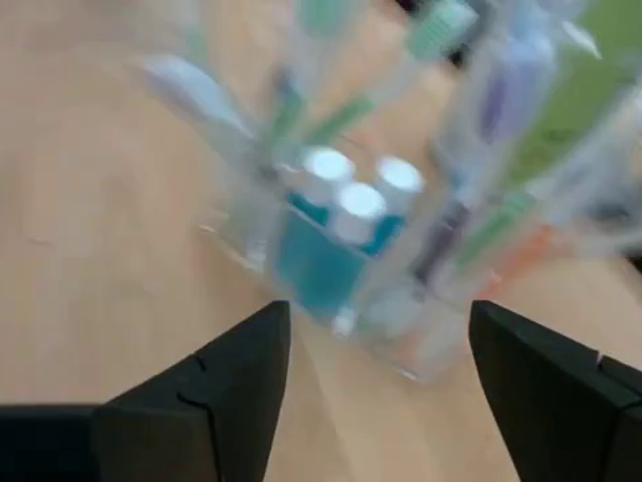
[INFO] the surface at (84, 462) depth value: 1.5 in
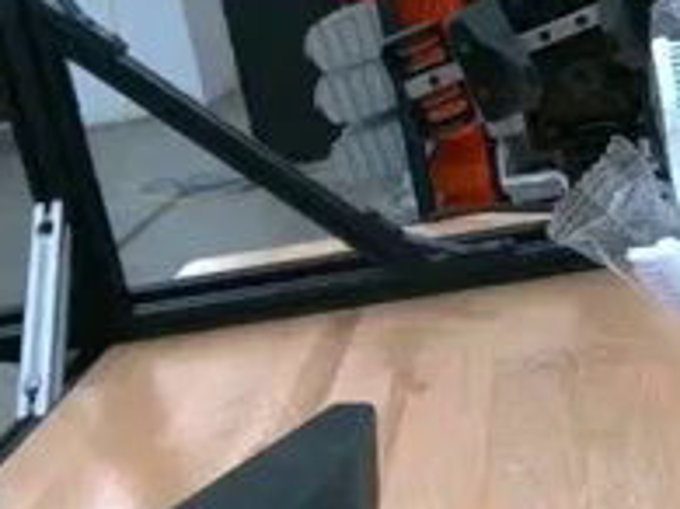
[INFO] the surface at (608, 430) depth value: 20.2 in
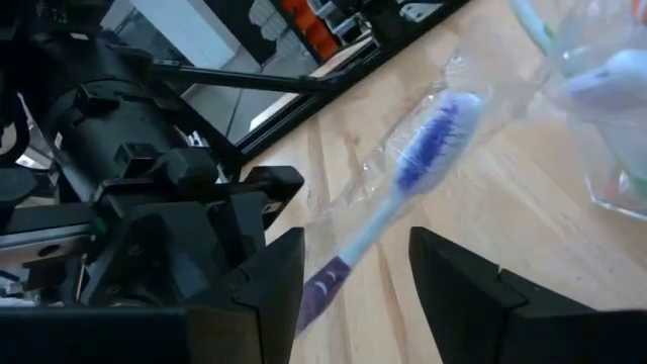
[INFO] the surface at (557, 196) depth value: 8.7 in
